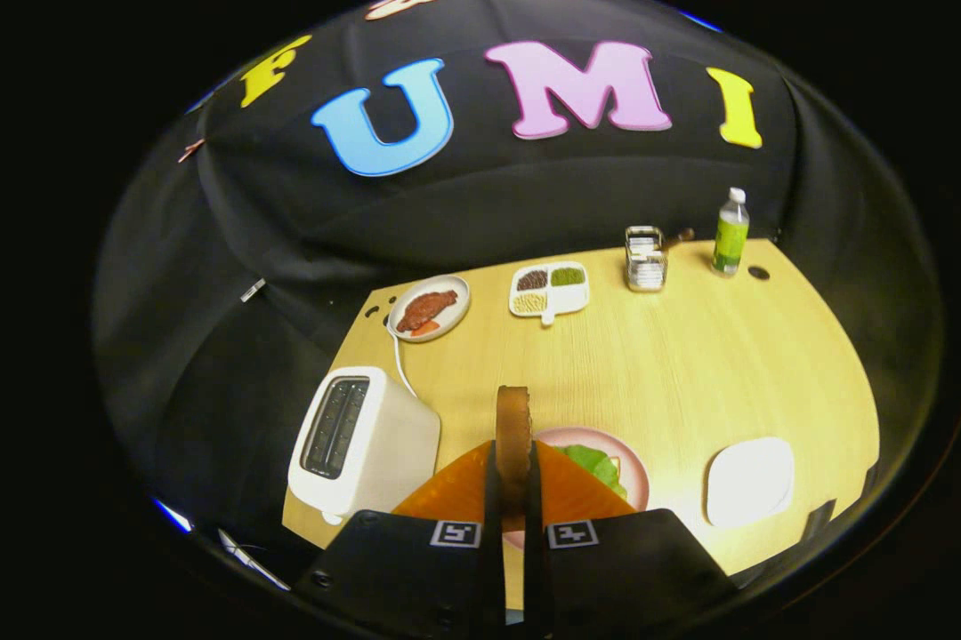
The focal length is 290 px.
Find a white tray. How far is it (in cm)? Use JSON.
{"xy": [569, 296], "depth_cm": 53.5}
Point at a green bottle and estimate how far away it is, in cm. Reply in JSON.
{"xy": [735, 214], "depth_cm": 38.6}
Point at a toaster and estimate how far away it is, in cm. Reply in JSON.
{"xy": [363, 459], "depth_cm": 22.7}
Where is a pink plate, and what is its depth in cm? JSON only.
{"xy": [561, 436], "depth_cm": 34.7}
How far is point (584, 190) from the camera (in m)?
0.557
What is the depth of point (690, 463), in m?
0.290
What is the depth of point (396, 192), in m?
0.545
